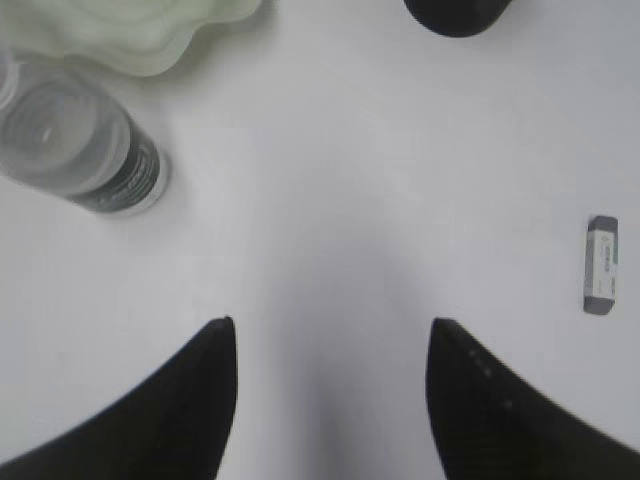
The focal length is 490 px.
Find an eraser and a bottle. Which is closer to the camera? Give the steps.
Eraser: pixel (601, 272), depth ≈ 32.1 cm
Bottle: pixel (72, 144), depth ≈ 21.0 cm
Depths: 21.0 < 32.1
Closer: bottle
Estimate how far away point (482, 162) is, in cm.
33.6
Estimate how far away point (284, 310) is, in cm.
31.3
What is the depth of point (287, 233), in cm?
32.0
